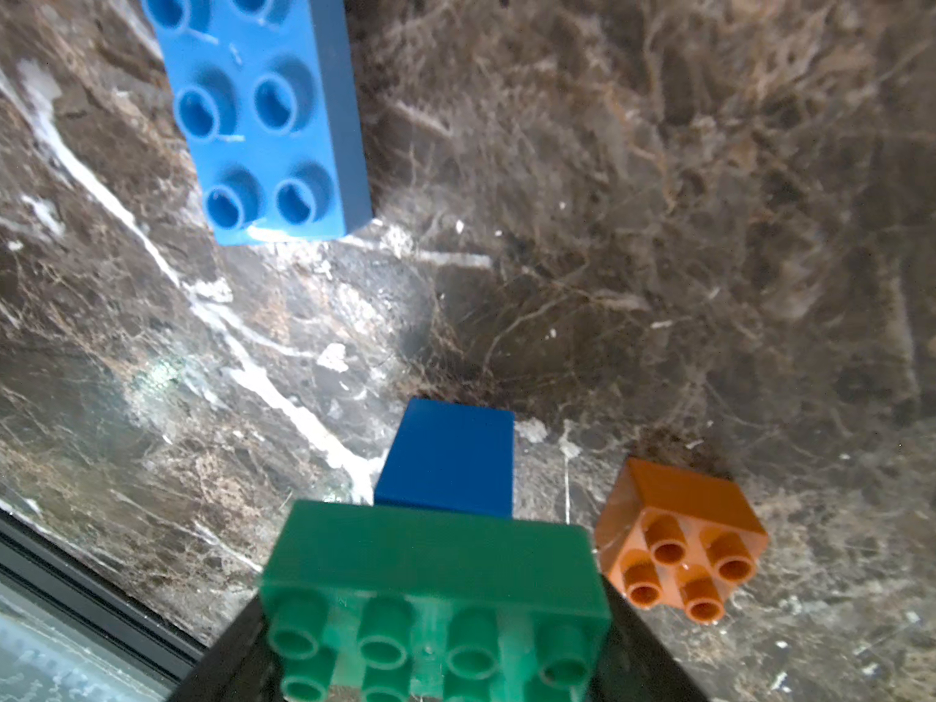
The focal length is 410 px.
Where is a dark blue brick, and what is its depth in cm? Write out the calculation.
Pixel: (449, 457)
Opposite edges: (389, 450), (513, 463)
Size in the image = √((513 − 389)² + (463 − 450)²) = 125 px
True size ≈ 3.2 cm
Distance = focal length × true size ÷ size in the image = 410 × 3.2 ÷ 125 = 10.5 cm
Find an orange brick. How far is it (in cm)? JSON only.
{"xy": [681, 534], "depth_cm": 10.6}
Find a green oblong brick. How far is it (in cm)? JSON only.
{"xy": [433, 572], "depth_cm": 7.8}
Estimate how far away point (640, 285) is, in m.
0.100
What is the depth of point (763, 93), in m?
0.081
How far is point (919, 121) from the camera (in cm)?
7.8
